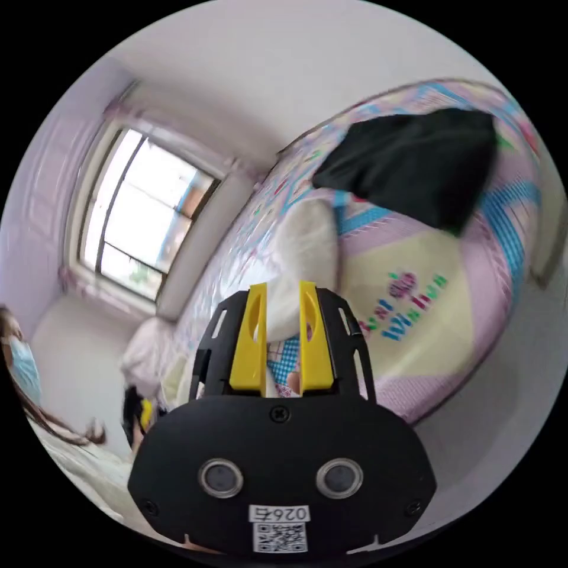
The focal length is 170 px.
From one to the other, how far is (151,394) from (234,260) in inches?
81.04

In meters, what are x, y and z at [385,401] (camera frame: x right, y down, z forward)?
(0.109, 0.124, 0.139)

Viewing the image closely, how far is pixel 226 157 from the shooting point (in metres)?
1.427

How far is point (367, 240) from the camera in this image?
0.822ft

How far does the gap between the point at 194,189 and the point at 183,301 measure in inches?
60.65

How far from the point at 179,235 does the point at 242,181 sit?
1105mm

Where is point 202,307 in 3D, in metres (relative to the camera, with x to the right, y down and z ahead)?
(-0.564, 0.133, 1.048)

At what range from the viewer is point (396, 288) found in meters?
0.191

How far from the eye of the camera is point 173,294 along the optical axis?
2.032 m

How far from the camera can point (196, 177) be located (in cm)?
169.8

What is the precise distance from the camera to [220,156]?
1.394 metres

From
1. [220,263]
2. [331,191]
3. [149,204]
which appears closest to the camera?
[331,191]

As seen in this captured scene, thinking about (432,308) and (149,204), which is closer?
(432,308)

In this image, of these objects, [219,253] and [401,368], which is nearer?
[401,368]

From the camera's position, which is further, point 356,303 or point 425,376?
point 356,303

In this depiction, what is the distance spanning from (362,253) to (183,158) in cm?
239.6

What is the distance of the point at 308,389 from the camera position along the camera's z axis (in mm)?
60

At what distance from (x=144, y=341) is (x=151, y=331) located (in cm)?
19.8

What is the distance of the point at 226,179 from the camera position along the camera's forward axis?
163.1 centimetres

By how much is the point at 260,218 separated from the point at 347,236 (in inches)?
27.57

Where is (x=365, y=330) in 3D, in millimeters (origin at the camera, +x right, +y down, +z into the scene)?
(105, 55, 200)

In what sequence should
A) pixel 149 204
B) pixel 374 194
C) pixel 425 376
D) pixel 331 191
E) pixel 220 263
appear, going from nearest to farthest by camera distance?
pixel 425 376 < pixel 374 194 < pixel 331 191 < pixel 220 263 < pixel 149 204

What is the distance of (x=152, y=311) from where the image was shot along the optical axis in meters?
2.113
